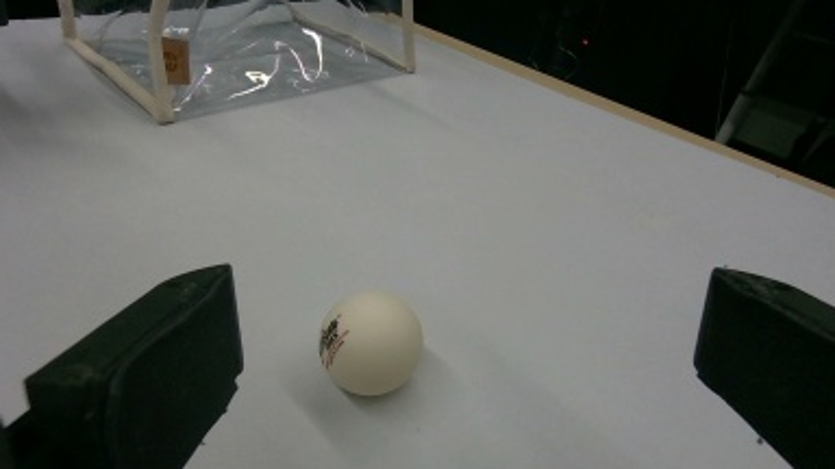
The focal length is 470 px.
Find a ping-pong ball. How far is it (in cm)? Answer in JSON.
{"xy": [372, 328], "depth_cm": 16.7}
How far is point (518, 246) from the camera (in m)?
0.274
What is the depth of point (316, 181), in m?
0.303
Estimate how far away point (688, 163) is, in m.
0.389
